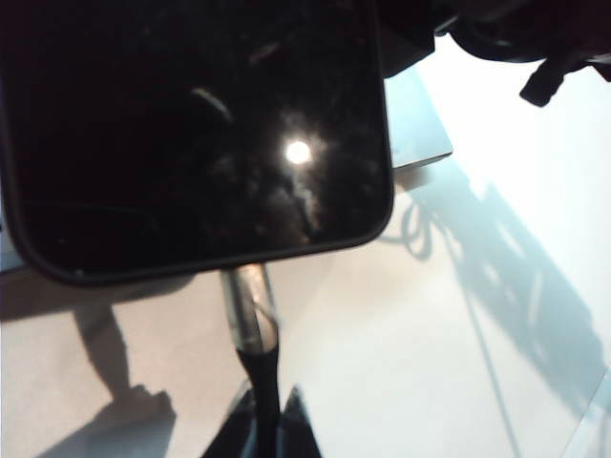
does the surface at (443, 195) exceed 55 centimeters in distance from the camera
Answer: No.
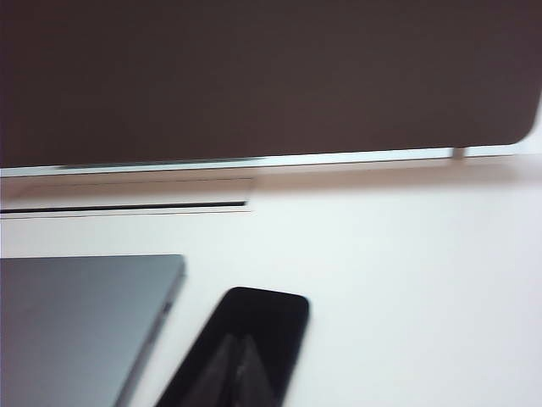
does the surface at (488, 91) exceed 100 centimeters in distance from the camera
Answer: No.
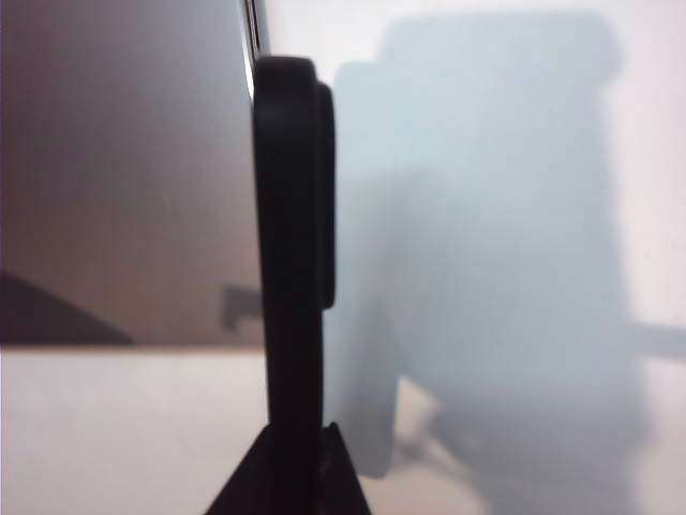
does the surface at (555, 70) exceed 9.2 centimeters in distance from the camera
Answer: Yes.
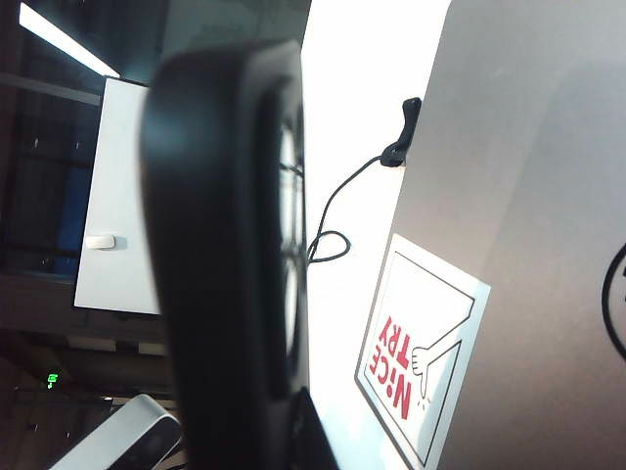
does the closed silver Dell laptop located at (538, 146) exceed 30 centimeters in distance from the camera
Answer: No.
